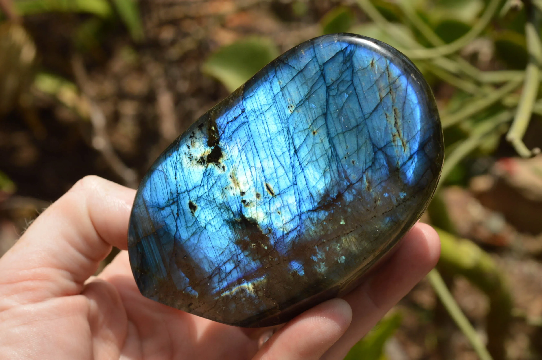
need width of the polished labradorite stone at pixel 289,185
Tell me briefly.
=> Maybe 2.7in.
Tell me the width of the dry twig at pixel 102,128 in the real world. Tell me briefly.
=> Just about 0.4in.
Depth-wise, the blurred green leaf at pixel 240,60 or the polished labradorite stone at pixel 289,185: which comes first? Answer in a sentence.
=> The polished labradorite stone is the nearer one.
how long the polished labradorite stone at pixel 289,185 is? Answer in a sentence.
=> It measures roughly 4.3in.
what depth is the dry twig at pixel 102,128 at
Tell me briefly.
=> Looks like 15.3in.
